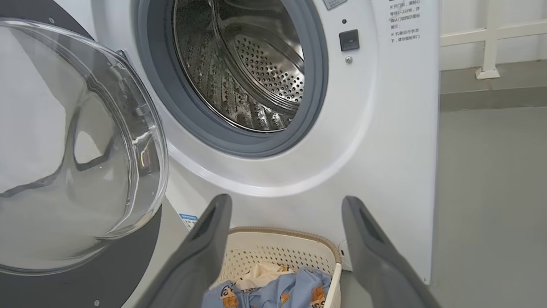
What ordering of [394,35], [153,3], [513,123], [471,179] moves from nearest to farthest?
1. [394,35]
2. [153,3]
3. [471,179]
4. [513,123]

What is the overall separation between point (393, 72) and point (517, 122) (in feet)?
2.663

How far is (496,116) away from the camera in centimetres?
89.5

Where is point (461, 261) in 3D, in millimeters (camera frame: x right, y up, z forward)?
(360, -206, 522)

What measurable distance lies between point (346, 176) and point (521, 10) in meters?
0.938

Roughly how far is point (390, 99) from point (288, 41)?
0.439 metres

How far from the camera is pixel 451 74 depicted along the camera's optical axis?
1.057m

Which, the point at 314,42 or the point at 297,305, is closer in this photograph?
the point at 314,42

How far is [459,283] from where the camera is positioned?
0.487 metres

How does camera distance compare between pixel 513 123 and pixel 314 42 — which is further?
pixel 513 123

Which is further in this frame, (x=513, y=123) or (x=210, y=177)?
(x=513, y=123)

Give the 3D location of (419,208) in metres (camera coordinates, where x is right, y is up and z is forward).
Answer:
(0.211, -0.080, 0.399)

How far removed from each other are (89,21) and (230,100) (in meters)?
0.359

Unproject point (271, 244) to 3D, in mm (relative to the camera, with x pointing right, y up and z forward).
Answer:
(-5, -186, 571)

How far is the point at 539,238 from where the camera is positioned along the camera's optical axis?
0.509 meters

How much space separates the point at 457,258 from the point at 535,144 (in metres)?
0.470

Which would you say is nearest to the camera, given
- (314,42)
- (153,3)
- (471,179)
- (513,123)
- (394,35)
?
(394,35)

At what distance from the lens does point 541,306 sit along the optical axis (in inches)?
16.34

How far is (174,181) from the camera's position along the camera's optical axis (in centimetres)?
62.6

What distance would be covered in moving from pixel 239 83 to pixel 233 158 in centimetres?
31.7

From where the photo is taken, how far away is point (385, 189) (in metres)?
0.406

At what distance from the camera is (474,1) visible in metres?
0.874

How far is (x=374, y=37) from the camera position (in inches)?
12.27
